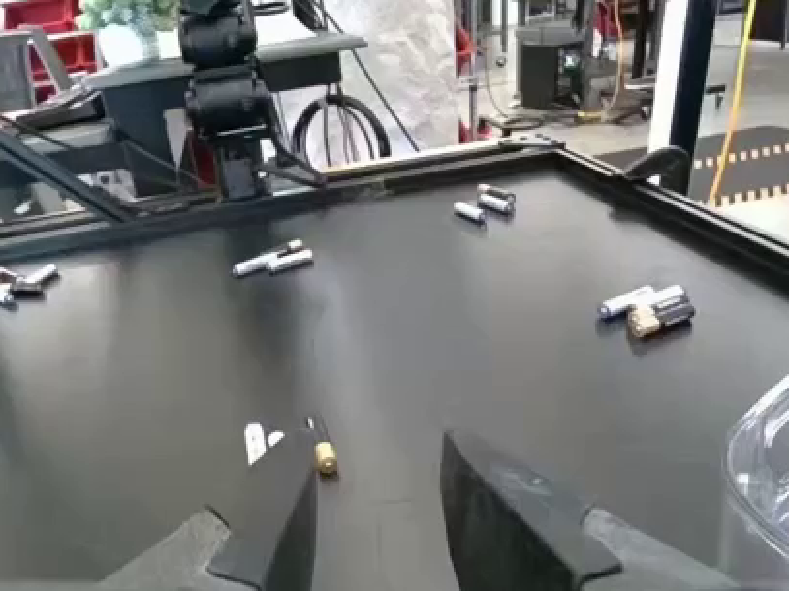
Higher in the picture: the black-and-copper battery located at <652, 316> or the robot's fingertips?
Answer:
the black-and-copper battery located at <652, 316>
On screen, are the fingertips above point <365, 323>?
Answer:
no
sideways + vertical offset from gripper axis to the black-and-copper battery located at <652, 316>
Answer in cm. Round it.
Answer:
right by 21 cm, then down by 6 cm
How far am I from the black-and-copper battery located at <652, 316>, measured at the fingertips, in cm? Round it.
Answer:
approximately 36 cm
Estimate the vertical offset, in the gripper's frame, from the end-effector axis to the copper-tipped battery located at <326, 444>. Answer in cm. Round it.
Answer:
down by 11 cm
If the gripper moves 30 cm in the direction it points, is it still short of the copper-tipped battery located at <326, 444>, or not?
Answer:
no
